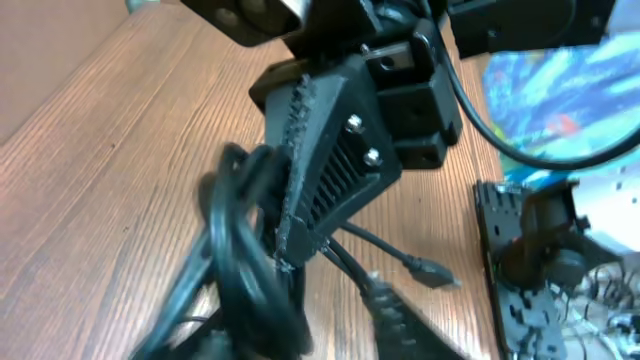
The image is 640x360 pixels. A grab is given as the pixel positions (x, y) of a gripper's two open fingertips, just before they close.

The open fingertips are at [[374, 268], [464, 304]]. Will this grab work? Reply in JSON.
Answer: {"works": true}

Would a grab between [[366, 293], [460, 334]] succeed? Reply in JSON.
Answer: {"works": false, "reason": "misses"}

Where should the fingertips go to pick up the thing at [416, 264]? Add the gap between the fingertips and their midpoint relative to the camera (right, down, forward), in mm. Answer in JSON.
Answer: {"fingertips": [[414, 310], [420, 256]], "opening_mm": 41, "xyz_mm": [70, 74, 236]}

